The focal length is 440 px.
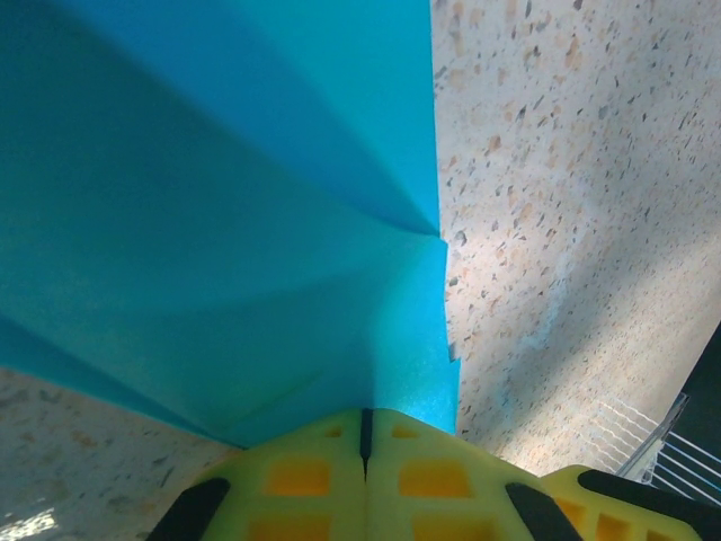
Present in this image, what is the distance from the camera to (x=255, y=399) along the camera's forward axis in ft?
0.231

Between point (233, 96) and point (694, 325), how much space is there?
1.392ft

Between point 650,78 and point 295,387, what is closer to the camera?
point 295,387

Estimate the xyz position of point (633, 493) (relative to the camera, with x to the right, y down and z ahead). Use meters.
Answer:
(0.075, 0.061, 0.118)

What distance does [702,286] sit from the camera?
0.997 ft

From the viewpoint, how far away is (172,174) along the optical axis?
49mm

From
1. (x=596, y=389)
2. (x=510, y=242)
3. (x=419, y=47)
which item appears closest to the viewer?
(x=419, y=47)

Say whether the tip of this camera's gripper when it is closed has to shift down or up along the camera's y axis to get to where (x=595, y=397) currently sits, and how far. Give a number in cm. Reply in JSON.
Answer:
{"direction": "down", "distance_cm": 3.4}

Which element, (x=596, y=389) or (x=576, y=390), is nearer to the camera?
(x=576, y=390)

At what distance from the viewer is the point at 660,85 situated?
12.2 centimetres

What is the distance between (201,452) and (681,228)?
22.4 cm

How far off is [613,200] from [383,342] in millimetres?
96

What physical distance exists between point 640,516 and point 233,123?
13.6 cm

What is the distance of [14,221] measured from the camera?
0.137 feet

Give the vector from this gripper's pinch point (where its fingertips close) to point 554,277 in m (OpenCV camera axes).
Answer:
(0.057, -0.032, 0.038)

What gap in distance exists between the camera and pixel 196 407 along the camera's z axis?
0.064m

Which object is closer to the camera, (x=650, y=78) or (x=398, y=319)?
(x=398, y=319)

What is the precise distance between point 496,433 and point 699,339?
384mm

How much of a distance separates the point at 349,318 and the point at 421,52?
0.044m

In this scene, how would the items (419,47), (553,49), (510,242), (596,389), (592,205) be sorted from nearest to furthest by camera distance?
(419,47) → (553,49) → (510,242) → (592,205) → (596,389)

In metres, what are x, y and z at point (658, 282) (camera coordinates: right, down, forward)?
(0.149, 0.006, 0.216)

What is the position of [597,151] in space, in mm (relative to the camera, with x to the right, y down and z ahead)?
(62, -31, 114)

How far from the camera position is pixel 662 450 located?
1.930 ft

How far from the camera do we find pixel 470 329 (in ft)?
0.360

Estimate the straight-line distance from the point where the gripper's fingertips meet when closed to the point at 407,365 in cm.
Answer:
1.6

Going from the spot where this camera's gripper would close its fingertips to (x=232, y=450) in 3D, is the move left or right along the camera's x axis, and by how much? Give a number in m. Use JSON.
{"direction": "left", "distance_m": 0.023}

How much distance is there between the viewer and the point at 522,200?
0.100 metres
